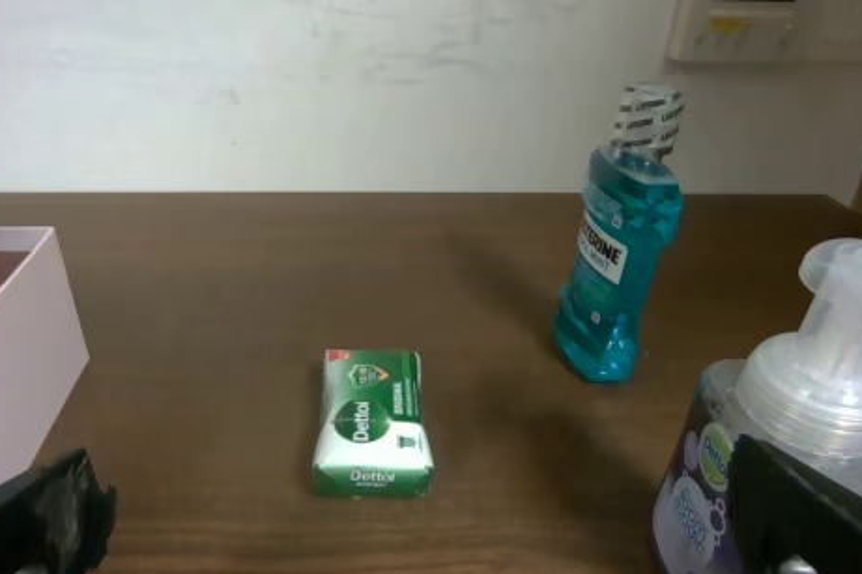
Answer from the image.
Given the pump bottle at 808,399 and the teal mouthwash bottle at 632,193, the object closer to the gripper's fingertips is the pump bottle.
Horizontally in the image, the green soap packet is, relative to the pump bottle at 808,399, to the left.
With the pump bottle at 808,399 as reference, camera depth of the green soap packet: farther.
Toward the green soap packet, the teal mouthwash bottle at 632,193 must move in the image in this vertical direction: down.
